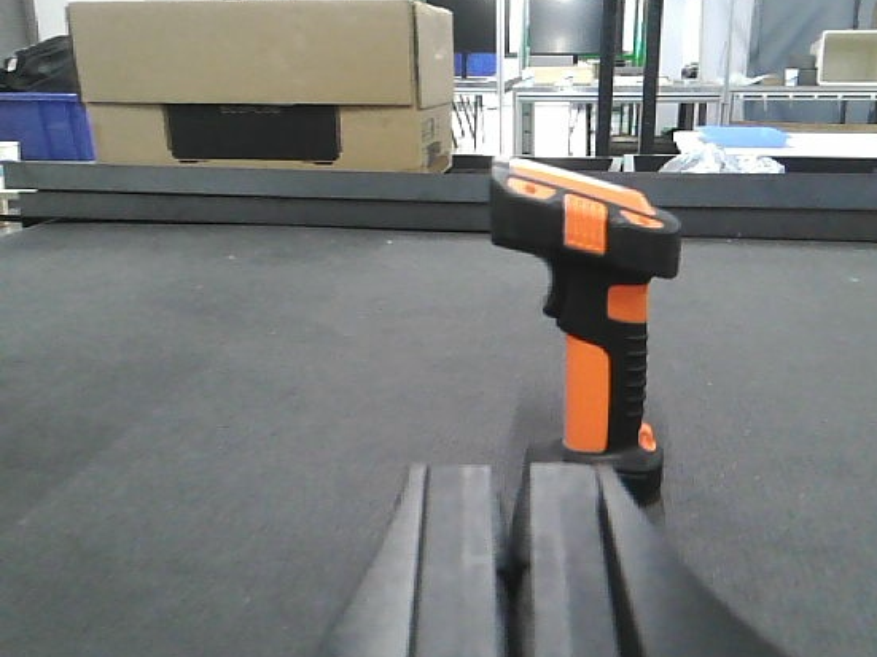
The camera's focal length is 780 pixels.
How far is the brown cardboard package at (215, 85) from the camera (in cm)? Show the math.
True size ≈ 52.3 cm
Opposite edges: (81, 85), (452, 85)
Size in the image = 452 - 81 = 371 px
Depth = focal length × true size / size in the image = 780 × 52.3 / 371 = 110.0 cm
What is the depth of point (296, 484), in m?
0.462
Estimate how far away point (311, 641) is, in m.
0.340
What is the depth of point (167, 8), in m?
1.050
